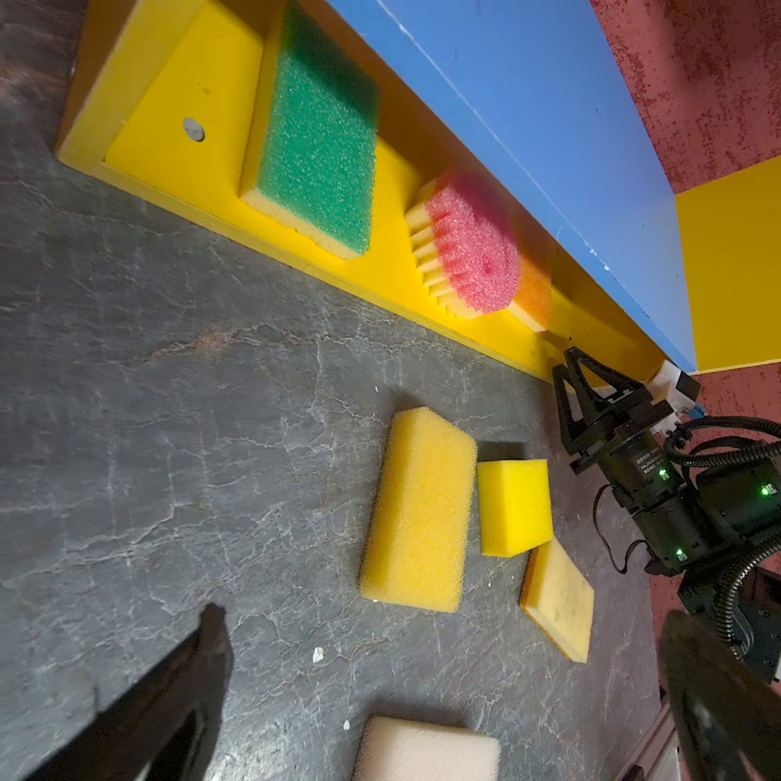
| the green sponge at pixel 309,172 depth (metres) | 0.23 |
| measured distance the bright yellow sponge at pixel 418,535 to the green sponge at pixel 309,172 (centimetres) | 20 |
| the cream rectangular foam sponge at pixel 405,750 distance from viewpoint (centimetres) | 24 |
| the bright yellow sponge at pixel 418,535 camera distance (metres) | 0.27 |
